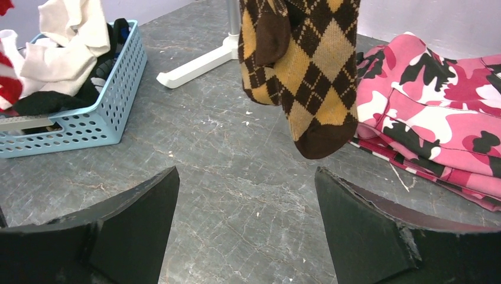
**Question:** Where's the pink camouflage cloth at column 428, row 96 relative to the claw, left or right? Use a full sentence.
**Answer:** Relative to the gripper, the pink camouflage cloth at column 428, row 96 is on the right.

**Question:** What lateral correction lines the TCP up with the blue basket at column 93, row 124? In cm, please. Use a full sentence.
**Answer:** The lateral move that lines the hand up with the blue basket at column 93, row 124 is 22.6 cm to the left.

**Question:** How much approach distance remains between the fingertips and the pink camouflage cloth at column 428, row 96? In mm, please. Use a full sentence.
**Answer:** The pink camouflage cloth at column 428, row 96 lies ahead of the gripper tips, along the gripper axis, by 213 mm.

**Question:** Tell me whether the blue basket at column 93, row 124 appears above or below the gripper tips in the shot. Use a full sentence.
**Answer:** The blue basket at column 93, row 124 appears above the gripper tips in the shot.

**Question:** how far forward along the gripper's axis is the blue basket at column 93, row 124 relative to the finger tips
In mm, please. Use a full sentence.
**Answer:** The axial distance from the jaws to the blue basket at column 93, row 124 is 172 mm.

